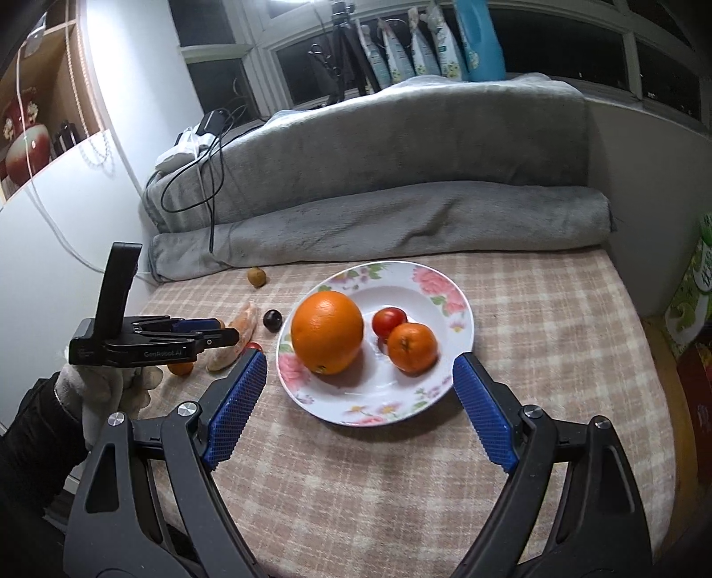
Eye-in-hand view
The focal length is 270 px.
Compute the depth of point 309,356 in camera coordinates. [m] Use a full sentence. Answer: Looking through the camera, point 309,356 is about 0.210 m away.
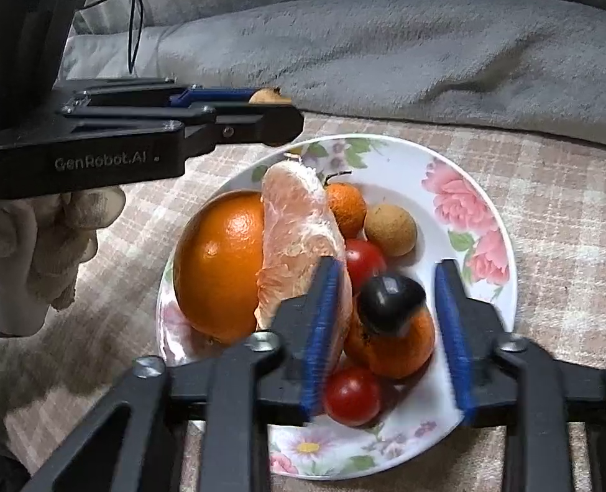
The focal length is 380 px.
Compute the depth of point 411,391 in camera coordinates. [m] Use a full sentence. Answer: Looking through the camera, point 411,391 is about 0.146 m away.
